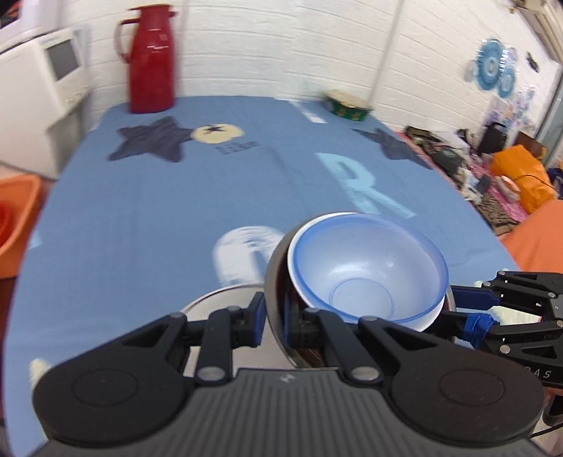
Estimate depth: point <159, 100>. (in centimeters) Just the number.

54.9

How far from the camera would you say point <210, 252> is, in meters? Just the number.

0.297

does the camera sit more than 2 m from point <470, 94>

No.

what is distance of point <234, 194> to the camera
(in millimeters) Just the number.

377

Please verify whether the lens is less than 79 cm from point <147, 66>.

Yes.

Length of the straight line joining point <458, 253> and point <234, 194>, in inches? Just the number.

15.3

